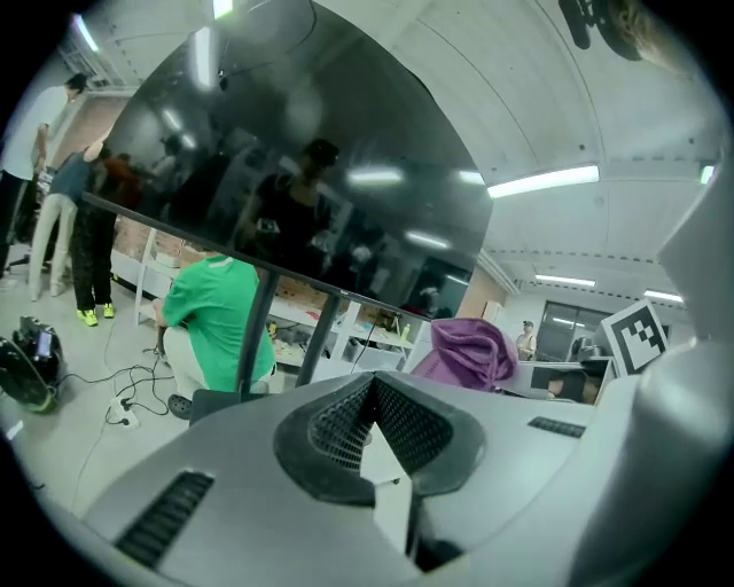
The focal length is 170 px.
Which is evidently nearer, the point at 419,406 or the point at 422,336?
the point at 419,406

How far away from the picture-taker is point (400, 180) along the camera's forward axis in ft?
1.401

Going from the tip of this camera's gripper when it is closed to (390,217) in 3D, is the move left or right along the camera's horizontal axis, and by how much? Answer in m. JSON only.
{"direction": "right", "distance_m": 0.048}

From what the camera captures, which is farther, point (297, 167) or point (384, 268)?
point (384, 268)

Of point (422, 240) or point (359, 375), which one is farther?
point (422, 240)

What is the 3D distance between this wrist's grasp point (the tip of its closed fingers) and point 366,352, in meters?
1.800

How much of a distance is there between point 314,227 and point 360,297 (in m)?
0.208

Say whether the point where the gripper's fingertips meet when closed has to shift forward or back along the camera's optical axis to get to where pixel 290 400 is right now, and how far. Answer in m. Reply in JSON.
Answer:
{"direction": "back", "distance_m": 0.040}

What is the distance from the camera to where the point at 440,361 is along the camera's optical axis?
0.605 feet

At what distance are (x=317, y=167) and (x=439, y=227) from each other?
0.435 m

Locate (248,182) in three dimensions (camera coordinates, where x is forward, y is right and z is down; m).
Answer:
(0.247, -0.219, -0.194)

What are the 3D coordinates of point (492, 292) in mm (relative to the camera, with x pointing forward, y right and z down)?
(3967, 3208, 88)

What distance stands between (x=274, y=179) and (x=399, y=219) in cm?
32.3

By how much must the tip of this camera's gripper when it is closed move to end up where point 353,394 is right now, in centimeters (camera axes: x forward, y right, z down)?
(-2.5, -1.6, 0.4)

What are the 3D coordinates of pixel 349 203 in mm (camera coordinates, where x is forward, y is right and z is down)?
(368, -45, -196)

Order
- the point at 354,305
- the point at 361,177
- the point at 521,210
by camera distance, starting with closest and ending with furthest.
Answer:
the point at 361,177, the point at 354,305, the point at 521,210

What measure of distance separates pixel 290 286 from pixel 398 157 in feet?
6.250

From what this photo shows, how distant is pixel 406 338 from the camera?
2.229 meters

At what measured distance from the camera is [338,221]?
367 millimetres

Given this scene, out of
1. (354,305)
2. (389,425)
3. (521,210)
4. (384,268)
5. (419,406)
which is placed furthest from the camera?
(521,210)

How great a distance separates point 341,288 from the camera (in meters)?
0.414

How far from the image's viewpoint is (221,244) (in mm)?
251

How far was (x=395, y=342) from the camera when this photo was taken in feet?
6.306

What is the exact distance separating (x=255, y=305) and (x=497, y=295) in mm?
5300

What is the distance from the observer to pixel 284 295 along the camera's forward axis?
1.965 m

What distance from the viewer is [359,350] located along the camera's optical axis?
1.794 m

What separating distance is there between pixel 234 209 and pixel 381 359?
196.8 centimetres
